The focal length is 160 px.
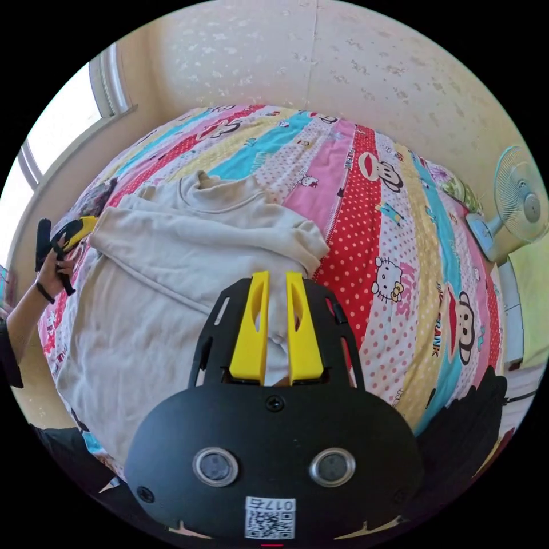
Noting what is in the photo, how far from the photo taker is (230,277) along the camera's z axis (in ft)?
0.609

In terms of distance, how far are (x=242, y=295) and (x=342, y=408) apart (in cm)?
7.6

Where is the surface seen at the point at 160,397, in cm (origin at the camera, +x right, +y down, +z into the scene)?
(-14.8, 15.2, 14.2)

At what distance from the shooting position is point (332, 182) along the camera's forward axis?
0.294 metres

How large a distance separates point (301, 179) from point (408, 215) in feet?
0.826

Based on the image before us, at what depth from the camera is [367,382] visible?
0.515 feet

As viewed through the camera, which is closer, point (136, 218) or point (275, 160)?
point (136, 218)

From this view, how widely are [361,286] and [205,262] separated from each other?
21.1cm

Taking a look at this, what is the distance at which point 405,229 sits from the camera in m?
0.251

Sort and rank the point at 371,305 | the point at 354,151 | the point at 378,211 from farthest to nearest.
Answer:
the point at 354,151 → the point at 378,211 → the point at 371,305

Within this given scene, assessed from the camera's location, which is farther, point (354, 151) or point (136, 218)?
point (354, 151)

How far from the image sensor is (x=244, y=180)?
0.235 meters

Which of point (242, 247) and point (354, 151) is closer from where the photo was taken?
point (242, 247)

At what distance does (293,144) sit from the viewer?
1.162ft

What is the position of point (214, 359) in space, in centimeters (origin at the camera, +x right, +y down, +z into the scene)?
(-2.7, 3.5, 6.3)

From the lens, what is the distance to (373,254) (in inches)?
8.80

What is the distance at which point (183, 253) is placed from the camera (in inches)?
7.96

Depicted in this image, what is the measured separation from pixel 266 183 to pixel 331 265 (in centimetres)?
20.1

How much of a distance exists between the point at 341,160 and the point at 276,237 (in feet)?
1.180

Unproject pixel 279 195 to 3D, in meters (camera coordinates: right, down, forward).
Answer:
(0.010, -0.153, 0.265)

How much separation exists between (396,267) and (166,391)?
37.5 cm

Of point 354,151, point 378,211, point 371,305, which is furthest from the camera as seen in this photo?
point 354,151

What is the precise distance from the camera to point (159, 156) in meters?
0.353
